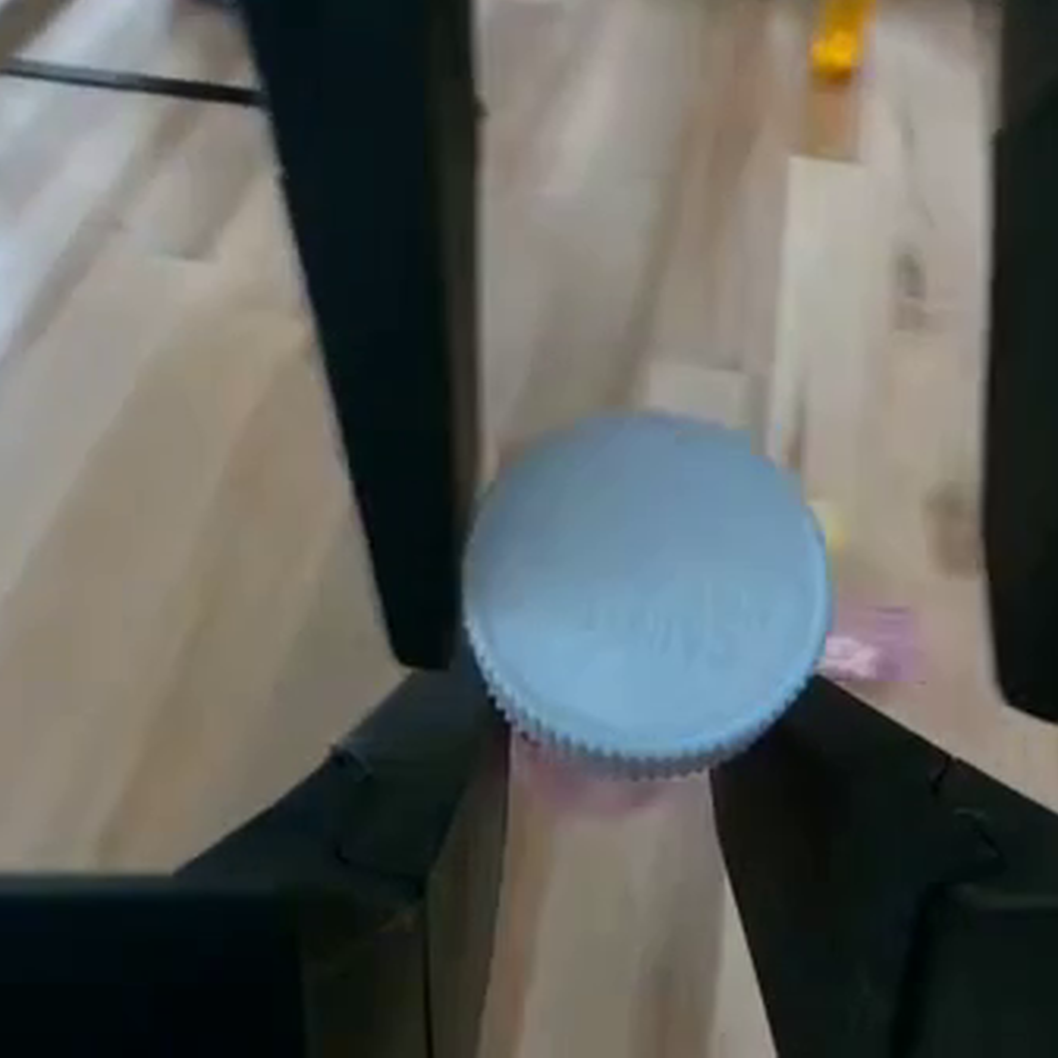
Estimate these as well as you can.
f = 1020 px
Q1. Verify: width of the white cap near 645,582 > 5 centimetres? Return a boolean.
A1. False

